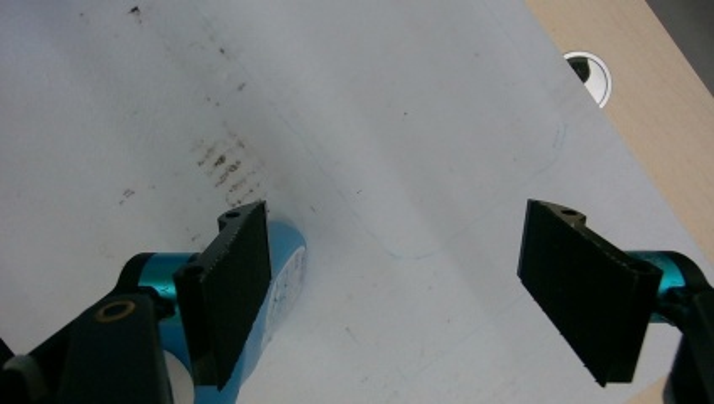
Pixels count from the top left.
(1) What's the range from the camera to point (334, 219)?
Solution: around 29.4 cm
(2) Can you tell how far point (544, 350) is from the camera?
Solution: around 29.9 cm
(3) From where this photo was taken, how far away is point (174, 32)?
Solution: around 28.6 cm
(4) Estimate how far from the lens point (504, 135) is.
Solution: around 28.8 cm
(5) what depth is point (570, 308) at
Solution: around 8.5 cm
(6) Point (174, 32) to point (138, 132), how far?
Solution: around 8.3 cm
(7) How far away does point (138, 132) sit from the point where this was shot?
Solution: around 29.1 cm
